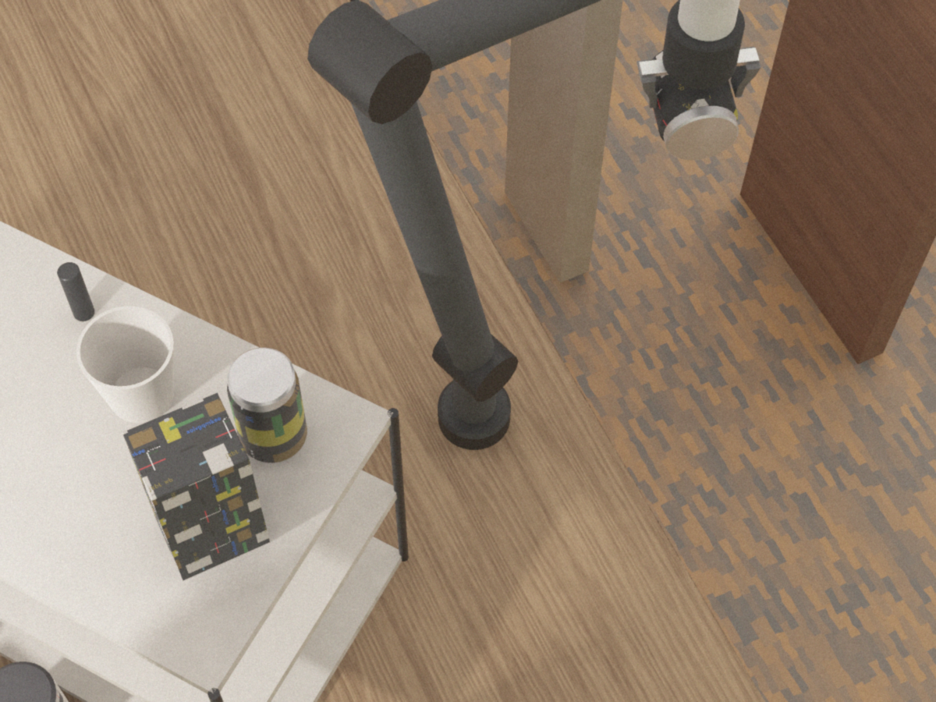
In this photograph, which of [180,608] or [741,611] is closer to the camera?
[180,608]

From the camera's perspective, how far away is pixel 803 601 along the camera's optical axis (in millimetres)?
2681

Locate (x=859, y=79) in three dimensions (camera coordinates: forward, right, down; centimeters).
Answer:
(251.0, 60.0, -41.6)

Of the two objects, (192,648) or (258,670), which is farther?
(258,670)

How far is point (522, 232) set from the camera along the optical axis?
9.979 ft

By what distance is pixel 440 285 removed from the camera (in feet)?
4.975

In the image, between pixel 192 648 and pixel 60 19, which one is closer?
pixel 192 648

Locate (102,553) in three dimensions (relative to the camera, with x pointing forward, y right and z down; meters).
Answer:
(1.423, -0.317, 0.176)

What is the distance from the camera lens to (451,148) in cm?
313.7

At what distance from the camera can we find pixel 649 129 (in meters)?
3.162

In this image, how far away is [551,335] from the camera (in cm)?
293.1

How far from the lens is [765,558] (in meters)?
2.719

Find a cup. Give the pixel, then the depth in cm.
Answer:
(129,360), 149.9 cm

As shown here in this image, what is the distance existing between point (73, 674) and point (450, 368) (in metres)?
0.504

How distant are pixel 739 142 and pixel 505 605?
1.618 meters

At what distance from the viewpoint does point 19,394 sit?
59.07 inches

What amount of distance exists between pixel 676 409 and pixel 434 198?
155.0cm

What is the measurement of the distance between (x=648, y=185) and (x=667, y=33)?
1502 millimetres
